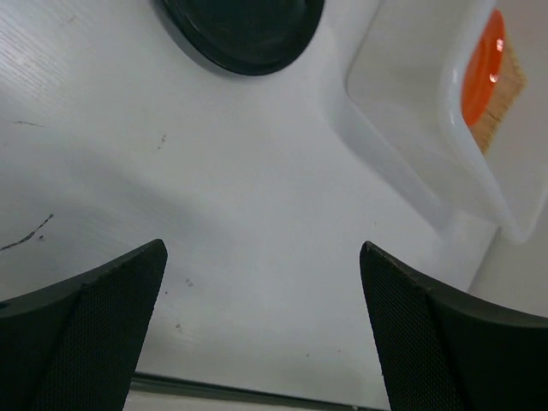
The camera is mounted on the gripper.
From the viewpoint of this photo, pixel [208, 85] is 24.7 cm away.
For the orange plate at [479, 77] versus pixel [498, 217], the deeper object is the orange plate at [479, 77].
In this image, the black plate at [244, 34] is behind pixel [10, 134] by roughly 5.5 cm.
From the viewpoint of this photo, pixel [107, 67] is 20.3 cm away.
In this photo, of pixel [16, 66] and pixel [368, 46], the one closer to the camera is pixel [16, 66].
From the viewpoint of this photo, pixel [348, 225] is 40.7 cm away.
